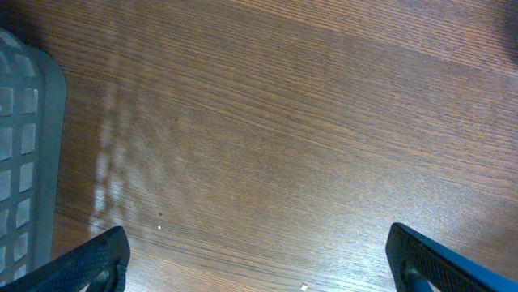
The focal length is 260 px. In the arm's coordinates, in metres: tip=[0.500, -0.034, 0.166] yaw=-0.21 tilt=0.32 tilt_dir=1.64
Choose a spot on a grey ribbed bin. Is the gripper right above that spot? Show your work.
Grey ribbed bin: pixel (33, 88)
Where the gripper would land: (274, 154)
Gap right in the image ≈ -0.208 m
Gap up in the image ≈ 0.062 m
Image right, in the arm's axes = (cos(yaw), sin(yaw)) = (cos(-0.21), sin(-0.21)) = (0.978, -0.208)
Image up, in the arm's axes = (-sin(yaw), cos(yaw)) = (0.208, 0.978)
Move = gap right * image right + gap up * image up = -0.208 * (0.978, -0.208) + 0.062 * (0.208, 0.978) = (-0.191, 0.104) m
Target = tip + move = (0.500, -0.034) + (-0.191, 0.104) = (0.309, 0.070) m
Distance to move = sqrt((-0.191)^2 + 0.104^2) = 0.217 m
Lined up (within 0.02 m)? 0.217 >= 0.02, so no
